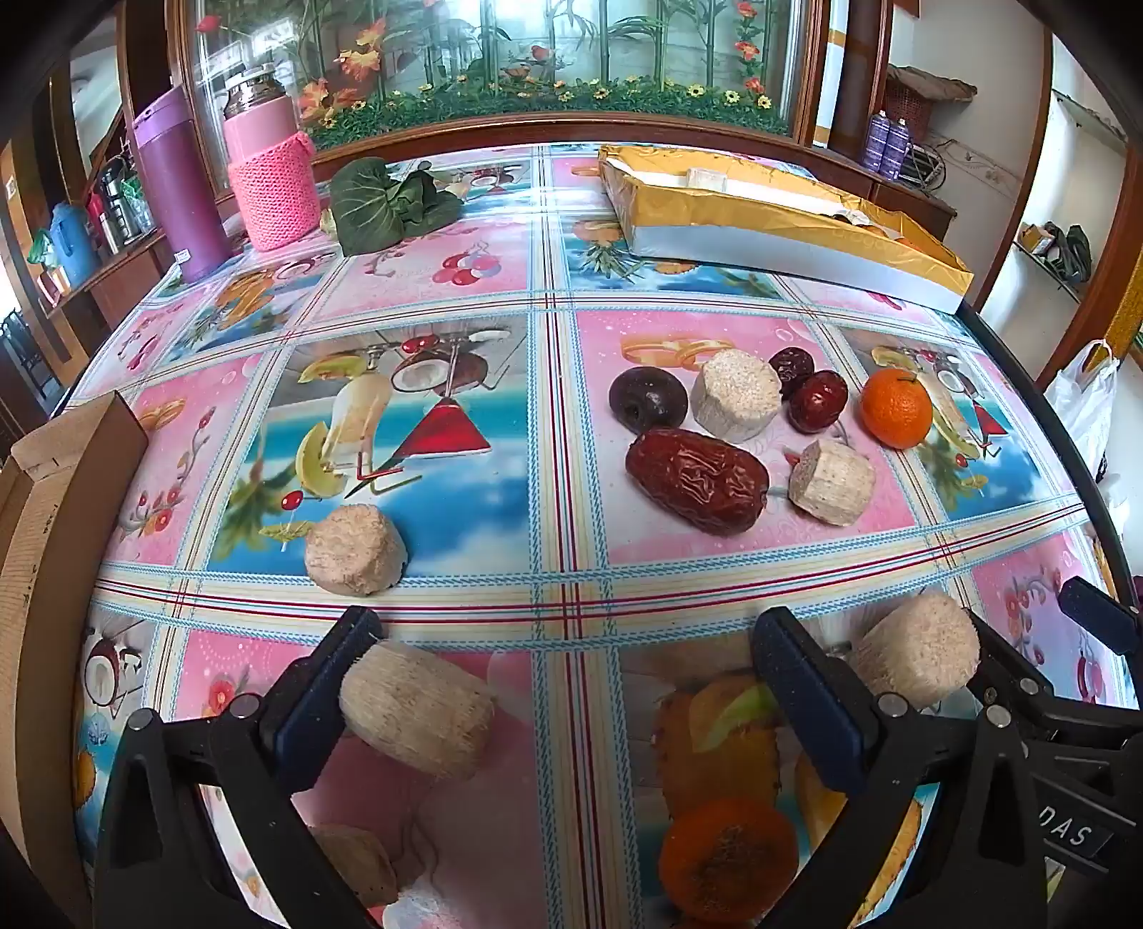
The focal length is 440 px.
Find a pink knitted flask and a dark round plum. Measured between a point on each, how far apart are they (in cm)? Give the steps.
Pink knitted flask: at (267, 171), depth: about 23.8 cm
Dark round plum: at (645, 399), depth: about 14.2 cm
Gap in the image plane: about 37.2 cm
Depth gap = 23.8 - 14.2 = 9.6 cm
Total distance = sqrt(gap in the image plane^2 + depth gap^2) = sqrt(37.2^2 + 9.6^2) = 38.4 cm
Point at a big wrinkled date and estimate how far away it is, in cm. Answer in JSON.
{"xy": [697, 479], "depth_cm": 11.9}
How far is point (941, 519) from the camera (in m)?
0.131
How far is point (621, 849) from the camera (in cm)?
7.8
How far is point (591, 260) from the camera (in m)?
0.236
